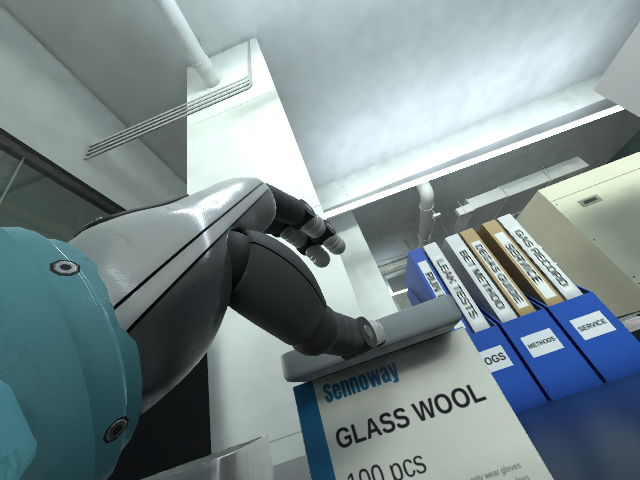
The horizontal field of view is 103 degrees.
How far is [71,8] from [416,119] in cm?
384.9

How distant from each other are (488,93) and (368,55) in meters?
2.165

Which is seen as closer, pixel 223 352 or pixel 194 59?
pixel 223 352

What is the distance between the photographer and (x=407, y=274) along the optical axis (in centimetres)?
70.6

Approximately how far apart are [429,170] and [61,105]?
4.349 m

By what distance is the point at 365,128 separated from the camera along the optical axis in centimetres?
366.5

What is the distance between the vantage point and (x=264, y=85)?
196.7 cm

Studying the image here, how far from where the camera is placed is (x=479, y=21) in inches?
114.93

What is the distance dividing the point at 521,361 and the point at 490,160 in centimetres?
591.1

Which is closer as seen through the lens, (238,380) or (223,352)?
(238,380)

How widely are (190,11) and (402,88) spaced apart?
8.136 ft

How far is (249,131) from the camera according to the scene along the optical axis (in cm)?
171.9

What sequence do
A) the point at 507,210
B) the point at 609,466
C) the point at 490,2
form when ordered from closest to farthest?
1. the point at 609,466
2. the point at 490,2
3. the point at 507,210

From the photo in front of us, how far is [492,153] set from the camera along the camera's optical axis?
3167mm

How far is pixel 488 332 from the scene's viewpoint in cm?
48.3

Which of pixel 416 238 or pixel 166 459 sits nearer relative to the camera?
pixel 166 459

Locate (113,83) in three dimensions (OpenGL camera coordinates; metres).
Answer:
(-1.988, 1.507, -2.434)

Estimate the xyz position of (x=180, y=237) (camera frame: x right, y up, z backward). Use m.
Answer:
(-0.037, 0.001, -0.067)

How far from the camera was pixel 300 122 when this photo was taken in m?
3.305

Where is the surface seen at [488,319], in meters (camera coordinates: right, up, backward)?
(0.337, -0.159, -0.505)

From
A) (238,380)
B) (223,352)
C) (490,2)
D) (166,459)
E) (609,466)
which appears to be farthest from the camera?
(490,2)

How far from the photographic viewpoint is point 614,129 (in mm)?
5507

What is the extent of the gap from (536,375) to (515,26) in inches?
172.04
